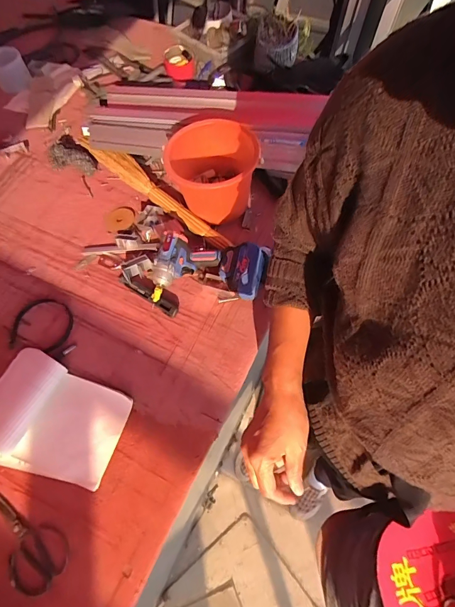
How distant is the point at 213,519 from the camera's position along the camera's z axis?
49.52 inches

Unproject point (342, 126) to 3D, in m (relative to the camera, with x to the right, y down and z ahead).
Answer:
(0.080, -0.123, 0.251)

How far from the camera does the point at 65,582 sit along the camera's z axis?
2.070ft

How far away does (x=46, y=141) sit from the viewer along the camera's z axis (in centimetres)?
113.8

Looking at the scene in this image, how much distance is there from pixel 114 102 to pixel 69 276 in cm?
55.1

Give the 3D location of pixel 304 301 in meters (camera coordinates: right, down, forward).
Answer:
(0.098, -0.002, 0.457)

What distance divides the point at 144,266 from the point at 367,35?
1.556 meters

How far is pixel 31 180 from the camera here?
107.0 centimetres

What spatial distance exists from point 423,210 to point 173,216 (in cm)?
80.0

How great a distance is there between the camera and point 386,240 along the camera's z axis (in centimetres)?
24.9

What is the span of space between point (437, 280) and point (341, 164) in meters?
0.106

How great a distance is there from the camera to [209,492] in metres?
1.283

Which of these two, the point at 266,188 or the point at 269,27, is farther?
the point at 269,27

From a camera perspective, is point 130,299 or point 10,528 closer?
point 10,528

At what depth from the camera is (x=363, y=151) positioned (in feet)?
0.787

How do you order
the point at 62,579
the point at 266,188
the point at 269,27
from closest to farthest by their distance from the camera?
the point at 62,579 → the point at 266,188 → the point at 269,27

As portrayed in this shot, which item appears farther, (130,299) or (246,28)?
(246,28)

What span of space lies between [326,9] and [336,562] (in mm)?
2831

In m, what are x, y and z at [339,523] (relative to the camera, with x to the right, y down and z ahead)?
(0.183, 0.359, 0.587)

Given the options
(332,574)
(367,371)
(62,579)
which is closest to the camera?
(367,371)

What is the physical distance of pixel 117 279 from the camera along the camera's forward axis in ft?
2.951

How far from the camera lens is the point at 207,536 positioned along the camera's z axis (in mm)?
1240

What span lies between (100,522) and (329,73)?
166.6cm
